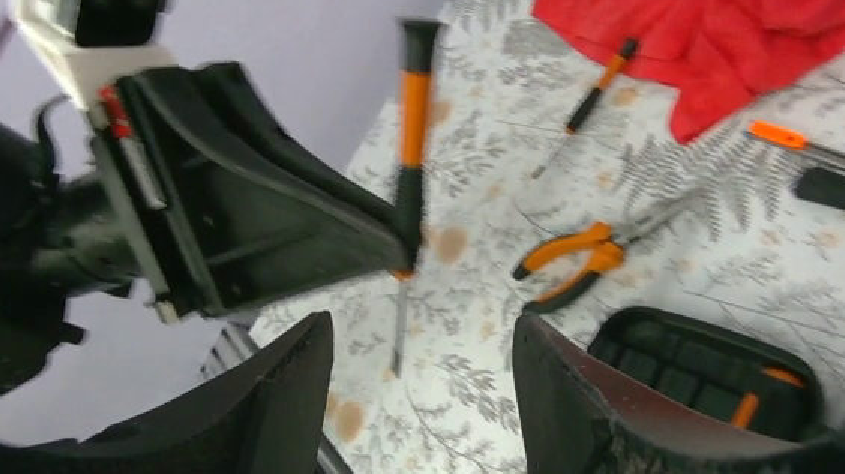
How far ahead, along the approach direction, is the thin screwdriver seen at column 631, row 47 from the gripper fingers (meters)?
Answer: 0.376 m
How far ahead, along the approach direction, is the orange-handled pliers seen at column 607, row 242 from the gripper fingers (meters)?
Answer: 0.213 m
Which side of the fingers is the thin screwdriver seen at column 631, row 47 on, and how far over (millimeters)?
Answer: right by 177 mm
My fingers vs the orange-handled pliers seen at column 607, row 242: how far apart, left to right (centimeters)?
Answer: right by 14.0 cm
